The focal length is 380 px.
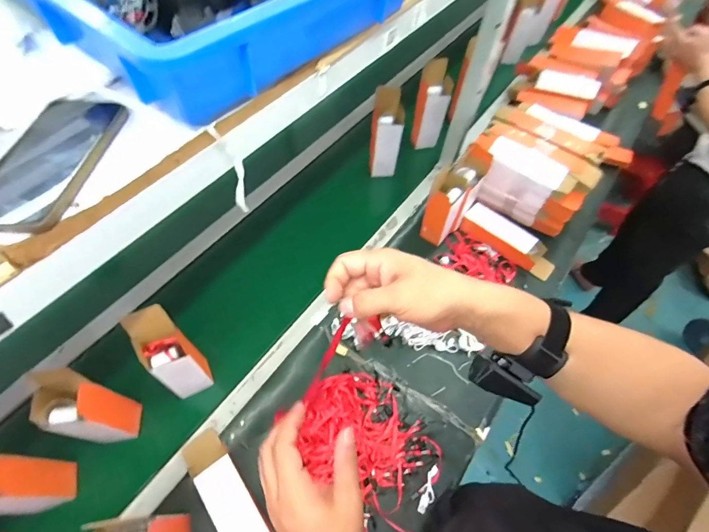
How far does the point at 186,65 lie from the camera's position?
29.1 cm

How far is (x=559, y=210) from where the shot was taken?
2.891 feet

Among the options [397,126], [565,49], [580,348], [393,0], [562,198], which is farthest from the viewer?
[565,49]

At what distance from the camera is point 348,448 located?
1.187 ft

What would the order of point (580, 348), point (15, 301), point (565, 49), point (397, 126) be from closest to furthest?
point (15, 301) < point (580, 348) < point (397, 126) < point (565, 49)

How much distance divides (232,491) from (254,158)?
997 millimetres

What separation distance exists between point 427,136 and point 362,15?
696 mm

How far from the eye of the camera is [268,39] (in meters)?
0.337

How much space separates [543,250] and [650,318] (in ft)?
3.795

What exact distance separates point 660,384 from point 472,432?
0.445m

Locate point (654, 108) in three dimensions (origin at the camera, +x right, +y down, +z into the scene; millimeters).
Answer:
(1002, -527, 1259)

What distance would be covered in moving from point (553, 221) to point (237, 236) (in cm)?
89.8

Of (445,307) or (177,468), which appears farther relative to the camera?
(177,468)

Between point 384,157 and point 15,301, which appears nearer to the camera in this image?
point 15,301

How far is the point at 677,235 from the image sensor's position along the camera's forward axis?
117.9cm

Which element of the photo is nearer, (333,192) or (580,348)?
(580,348)

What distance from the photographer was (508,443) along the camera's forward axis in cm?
136.2

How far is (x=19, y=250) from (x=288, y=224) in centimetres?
97.4

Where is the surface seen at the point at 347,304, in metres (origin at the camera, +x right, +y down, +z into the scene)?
(-0.006, 0.035, 0.345)

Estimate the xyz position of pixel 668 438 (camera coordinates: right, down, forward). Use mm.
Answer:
(268, 147, 322)

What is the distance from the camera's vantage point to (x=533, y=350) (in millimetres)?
344

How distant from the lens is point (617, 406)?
0.339 m

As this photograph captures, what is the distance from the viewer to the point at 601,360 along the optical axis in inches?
13.18
